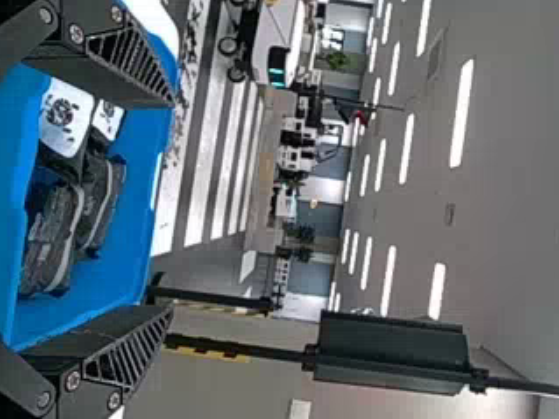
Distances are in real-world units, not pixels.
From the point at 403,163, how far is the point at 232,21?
12.712 feet

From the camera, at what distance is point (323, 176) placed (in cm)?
1153.0

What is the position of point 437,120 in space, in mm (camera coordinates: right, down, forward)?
(2234, -1269, 5191)

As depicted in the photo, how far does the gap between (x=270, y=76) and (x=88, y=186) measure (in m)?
3.491

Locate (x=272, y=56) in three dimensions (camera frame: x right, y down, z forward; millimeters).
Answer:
(-59, -1406, 3488)

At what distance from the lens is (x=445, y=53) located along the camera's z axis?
521.0cm

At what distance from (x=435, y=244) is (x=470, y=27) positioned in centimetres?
275.0

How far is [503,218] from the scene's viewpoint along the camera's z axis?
308.5cm

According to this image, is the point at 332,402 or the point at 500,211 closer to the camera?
the point at 332,402

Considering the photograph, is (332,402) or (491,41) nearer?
(332,402)

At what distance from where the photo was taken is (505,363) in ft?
8.997

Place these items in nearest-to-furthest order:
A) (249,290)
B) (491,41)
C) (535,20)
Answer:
(535,20) < (491,41) < (249,290)

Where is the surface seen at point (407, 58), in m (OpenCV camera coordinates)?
(2.546, -3.004, 7.321)

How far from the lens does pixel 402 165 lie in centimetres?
663.0

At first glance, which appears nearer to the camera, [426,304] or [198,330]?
[198,330]

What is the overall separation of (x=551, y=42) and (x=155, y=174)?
344.8 cm

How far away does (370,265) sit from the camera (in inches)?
303.12

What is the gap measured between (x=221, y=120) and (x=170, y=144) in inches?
53.23

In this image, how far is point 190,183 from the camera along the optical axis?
3.301 meters

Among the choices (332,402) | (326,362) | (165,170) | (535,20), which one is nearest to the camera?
(326,362)

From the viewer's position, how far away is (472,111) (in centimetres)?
407.9

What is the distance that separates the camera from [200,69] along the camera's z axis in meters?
3.102

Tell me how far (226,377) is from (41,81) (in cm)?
249.8
